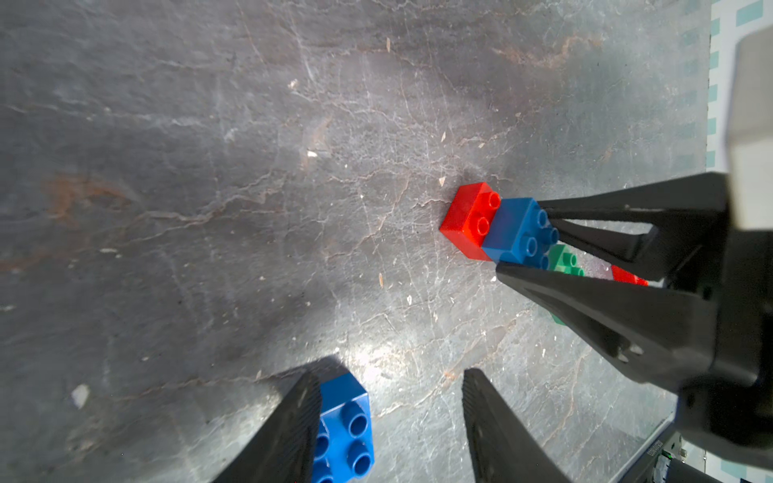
Query: Gripper needs to face the small blue lego brick at column 344, row 460. What's the shift across and up/down?
Result: left by 18 mm and down by 38 mm
Query: Gripper needs to face the red lego brick at column 473, row 208. What's the shift across and up/down?
Result: right by 47 mm and up by 33 mm
Query: How far in front of the end effector tip, along its axis, is the red lego brick at column 473, row 208?
Result: ~77 mm
